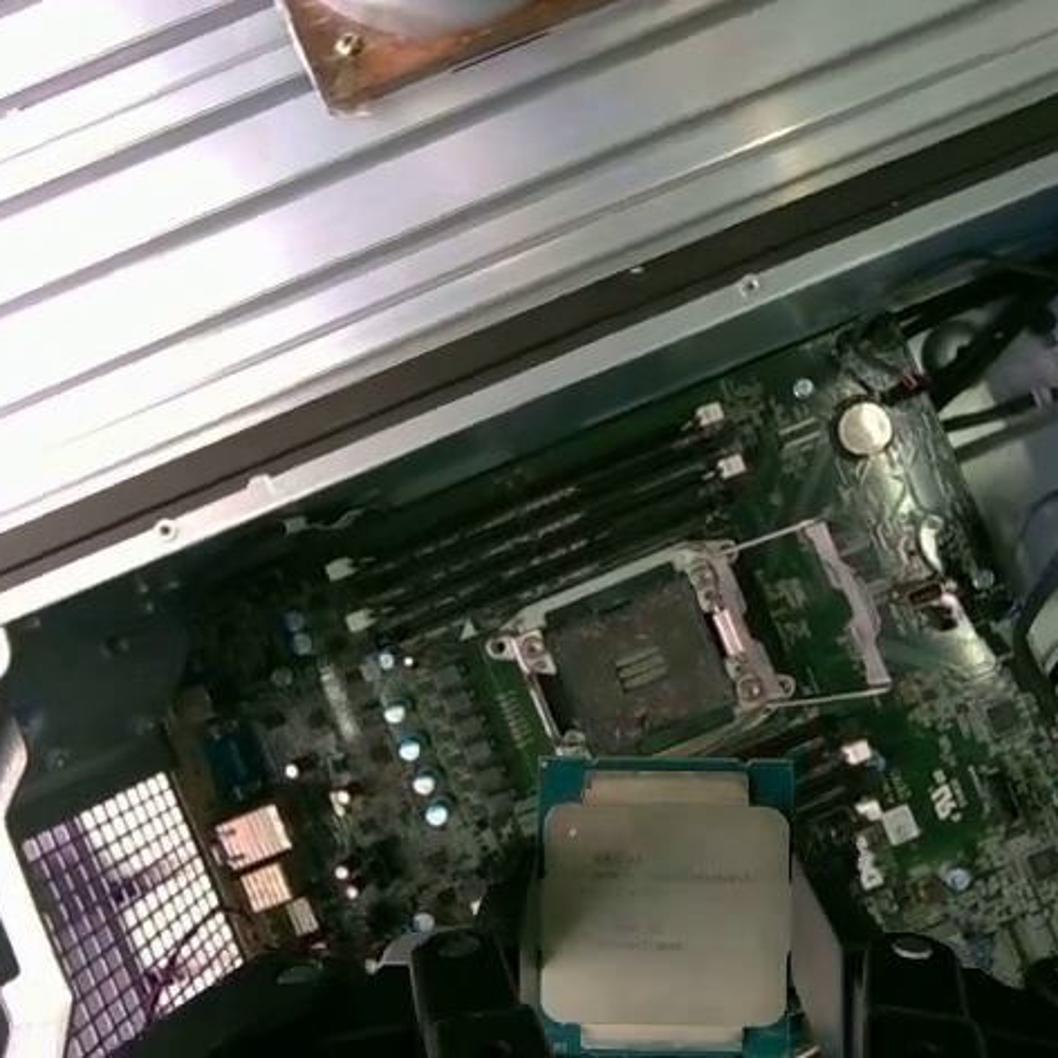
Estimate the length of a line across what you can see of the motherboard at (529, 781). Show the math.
True size ≈ 29.7 cm
Edges: (227, 870), (999, 645)
Size in pixels = √((999 − 227)² + (870 − 645)²) = 804 px
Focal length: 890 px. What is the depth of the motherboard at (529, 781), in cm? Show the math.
Depth = focal length × true size / size in pixels = 890 × 29.7 / 804 = 32.9 cm
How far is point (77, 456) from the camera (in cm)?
36.6
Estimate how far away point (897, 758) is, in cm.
34.1
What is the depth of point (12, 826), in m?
0.210
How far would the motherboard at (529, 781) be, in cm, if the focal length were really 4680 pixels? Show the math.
Depth = focal length × true size / size in pixels = 4680 × 29.7 / 804 = 172.9 cm
